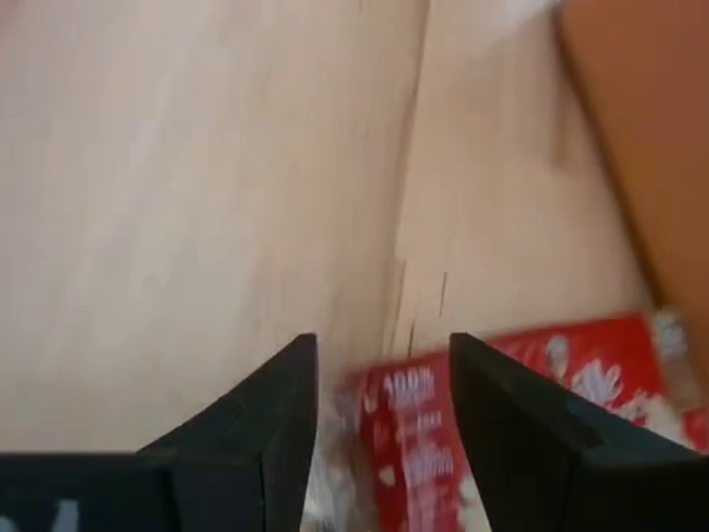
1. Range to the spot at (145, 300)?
approx. 11.8cm
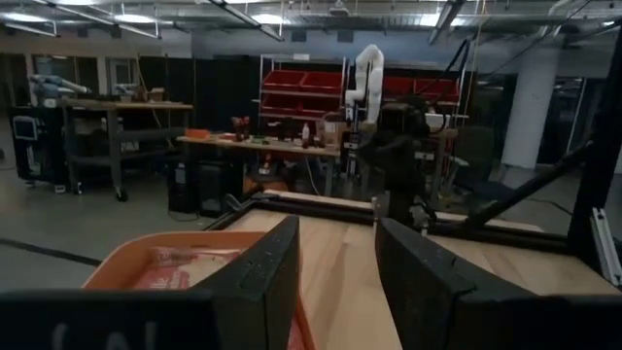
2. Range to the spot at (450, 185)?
approx. 331.8cm
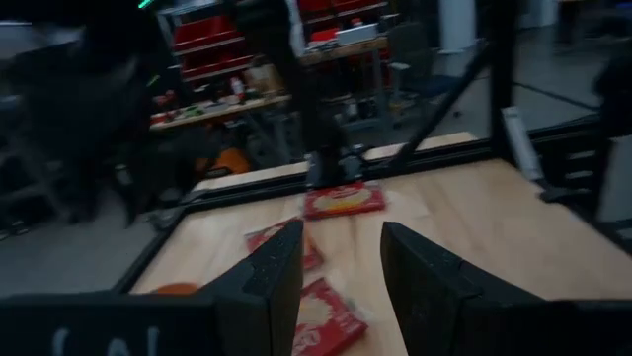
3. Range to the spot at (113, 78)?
approx. 23.4cm
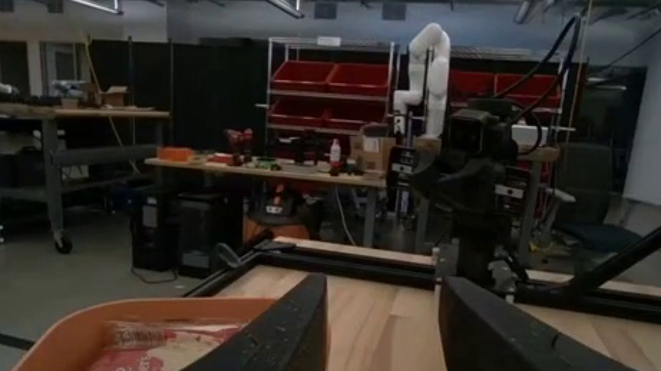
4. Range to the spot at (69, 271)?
approx. 313.6cm
